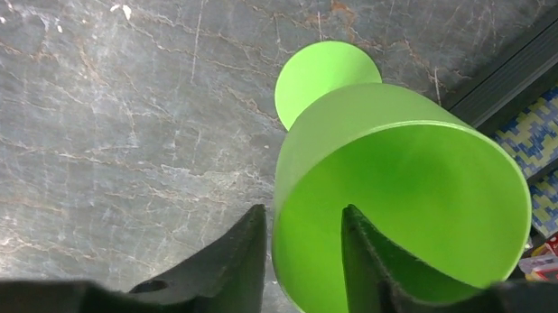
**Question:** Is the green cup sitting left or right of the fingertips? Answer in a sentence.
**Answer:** Aligning the TCP with the green cup requires a shift to the right.

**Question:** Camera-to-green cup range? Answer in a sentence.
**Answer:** Along the camera's viewing axis, the green cup is 203 mm out.

